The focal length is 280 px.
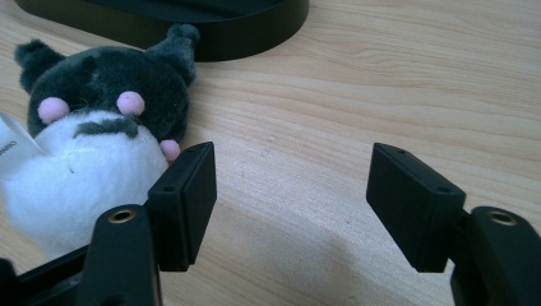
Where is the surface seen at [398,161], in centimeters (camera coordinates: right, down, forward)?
(3.9, 0.3, 8.4)

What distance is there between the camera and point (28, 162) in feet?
0.280

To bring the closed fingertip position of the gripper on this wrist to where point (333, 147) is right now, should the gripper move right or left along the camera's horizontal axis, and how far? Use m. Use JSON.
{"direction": "right", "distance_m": 0.026}

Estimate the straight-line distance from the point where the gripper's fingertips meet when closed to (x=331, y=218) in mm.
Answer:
36

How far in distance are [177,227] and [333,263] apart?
0.076 metres

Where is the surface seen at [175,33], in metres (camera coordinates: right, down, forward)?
(-0.058, -0.073, 0.168)

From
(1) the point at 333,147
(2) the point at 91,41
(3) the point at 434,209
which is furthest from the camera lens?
(2) the point at 91,41

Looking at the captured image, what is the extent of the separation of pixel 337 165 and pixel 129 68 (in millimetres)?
111

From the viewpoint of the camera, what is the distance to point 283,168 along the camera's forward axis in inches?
5.73

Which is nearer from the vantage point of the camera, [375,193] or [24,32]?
[375,193]

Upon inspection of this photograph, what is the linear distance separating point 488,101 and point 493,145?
0.036 metres

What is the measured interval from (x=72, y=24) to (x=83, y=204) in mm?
209

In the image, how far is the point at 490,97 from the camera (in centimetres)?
17.1

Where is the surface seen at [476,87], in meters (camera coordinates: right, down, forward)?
(0.133, -0.042, 0.177)

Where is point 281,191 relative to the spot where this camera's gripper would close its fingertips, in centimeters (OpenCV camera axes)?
(-0.3, 1.3, 2.6)

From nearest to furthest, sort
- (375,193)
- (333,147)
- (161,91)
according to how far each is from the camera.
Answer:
(375,193) → (161,91) → (333,147)

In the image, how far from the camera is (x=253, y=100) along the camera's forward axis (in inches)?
6.88

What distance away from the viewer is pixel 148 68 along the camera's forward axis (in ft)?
0.433

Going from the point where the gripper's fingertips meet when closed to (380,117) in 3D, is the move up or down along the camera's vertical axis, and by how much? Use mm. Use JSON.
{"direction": "up", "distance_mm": 27}

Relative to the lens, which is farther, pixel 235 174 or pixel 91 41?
pixel 91 41

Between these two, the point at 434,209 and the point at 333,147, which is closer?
the point at 434,209

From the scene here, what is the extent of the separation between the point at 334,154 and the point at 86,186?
11.3 centimetres

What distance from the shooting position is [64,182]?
0.085 m

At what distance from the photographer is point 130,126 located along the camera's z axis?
0.348ft

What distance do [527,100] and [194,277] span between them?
0.214m

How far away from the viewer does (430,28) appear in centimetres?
21.4

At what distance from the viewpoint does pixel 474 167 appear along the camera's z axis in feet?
0.469
